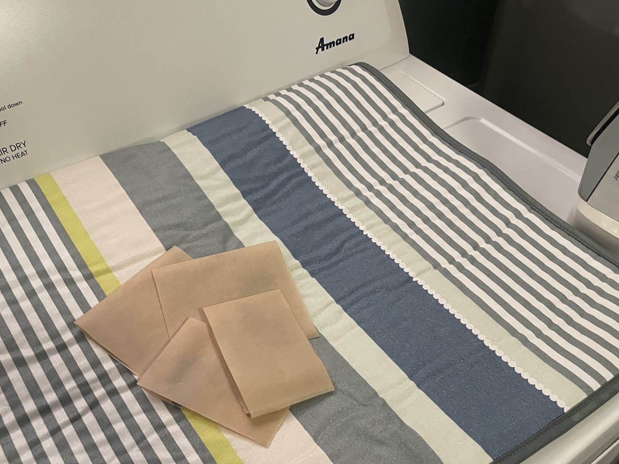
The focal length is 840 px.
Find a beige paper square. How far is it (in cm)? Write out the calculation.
Location: (227, 283)
Endpoints: (157, 288), (291, 280)
Size in pixels = sqrt((291 - 157)**2 + (288 - 280)**2) = 134 px
Actual size ~ 11.6 cm
Distance = focal length * actual size / size in pixels = 840 * 11.6 / 134 = 72.7 cm
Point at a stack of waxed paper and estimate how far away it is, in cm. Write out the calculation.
Location: (215, 337)
Endpoints: (105, 299), (332, 385)
Size in pixels = sqrt((332 - 105)**2 + (385 - 299)**2) = 243 px
Actual size ~ 19.9 cm
Distance = focal length * actual size / size in pixels = 840 * 19.9 / 243 = 68.8 cm
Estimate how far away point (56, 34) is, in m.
0.748
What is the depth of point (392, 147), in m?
0.847
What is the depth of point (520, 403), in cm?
66.4
